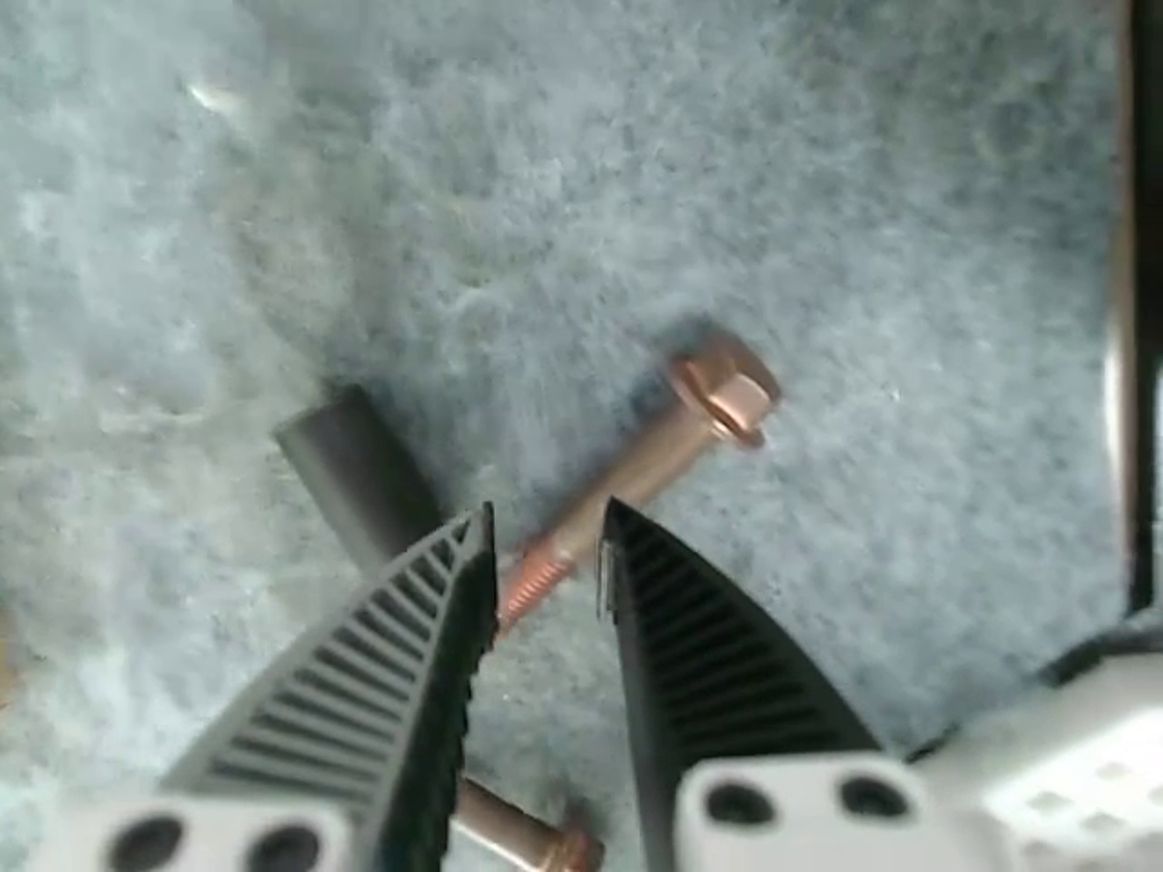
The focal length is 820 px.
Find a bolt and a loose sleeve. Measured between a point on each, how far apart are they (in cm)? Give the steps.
Bolt: pixel (638, 465), depth ≈ 14.7 cm
Loose sleeve: pixel (355, 473), depth ≈ 15.4 cm
Gap in the image plane ≈ 5.3 cm
Depth gap = 15.4 - 14.7 = 0.7 cm
Total distance = √(gap in the image plane² + depth gap²) = √(5.3² + 0.7²) = 5.3 cm
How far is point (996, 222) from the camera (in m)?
0.133
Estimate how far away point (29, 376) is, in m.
0.180
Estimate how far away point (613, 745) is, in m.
0.167
